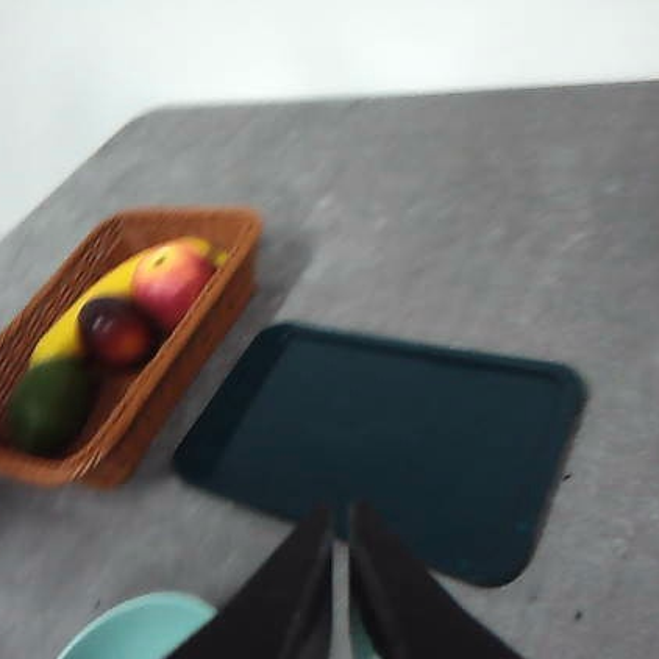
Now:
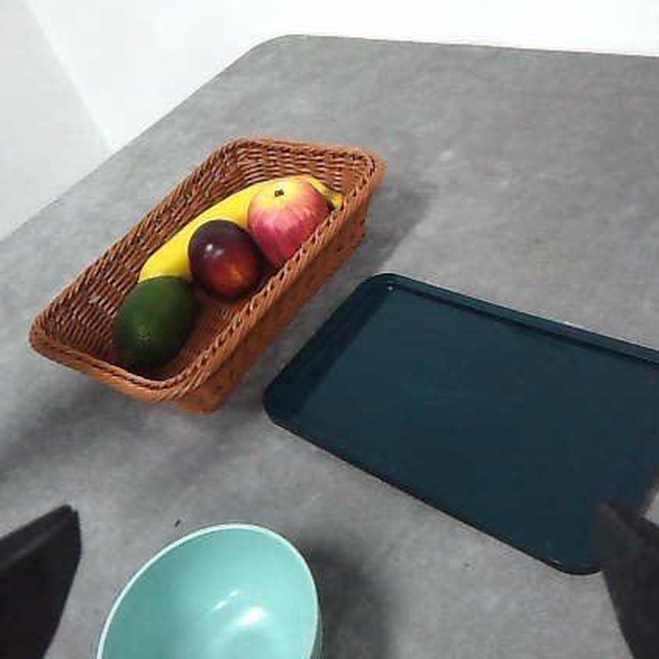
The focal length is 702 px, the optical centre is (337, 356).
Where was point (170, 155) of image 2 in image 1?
[55, 235]
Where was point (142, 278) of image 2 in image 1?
[33, 362]
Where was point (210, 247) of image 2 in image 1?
[98, 321]
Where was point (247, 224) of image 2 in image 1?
[133, 294]
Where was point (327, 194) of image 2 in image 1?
[210, 255]
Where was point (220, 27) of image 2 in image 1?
[93, 104]
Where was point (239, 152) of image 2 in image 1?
[120, 225]
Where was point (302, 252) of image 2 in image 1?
[189, 315]
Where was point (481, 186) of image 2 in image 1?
[360, 227]
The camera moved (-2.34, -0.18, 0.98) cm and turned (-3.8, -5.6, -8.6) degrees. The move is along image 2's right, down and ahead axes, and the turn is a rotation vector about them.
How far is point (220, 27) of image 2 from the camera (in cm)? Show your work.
Same point in image 1: (93, 104)
Lens distortion: small
Corrected for the turn = (93, 104) rotated by (3.8, 5.6, 8.6) degrees = (205, 29)
Shift in x = 205 - 220 = -15 px
Pixels from centre = 205 - 337 = -132 px
Depth = (focal length * move right - pixels from centre * move ahead) / shift = (702 * (-2.34) - (-132) * 0.98) / (-15) = (-1642.68 - (-129.36)) / (-15) = -1513.32 / (-15) = 100.9 cm
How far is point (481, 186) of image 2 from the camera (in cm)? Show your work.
Same point in image 1: (360, 227)
Lens distortion: small
Corrected for the turn = (360, 227) rotated by (3.8, 5.6, 8.6) degrees = (453, 187)
Shift in x = 453 - 481 = -28 px
Pixels from centre = 453 - 337 = 116 px
Depth = (focal length * move right - pixels from centre * move ahead) / shift = (702 * (-2.34) - 116 * 0.98) / (-28) = (-1642.68 - 113.68) / (-28) = -1756.36 / (-28) = 62.7 cm
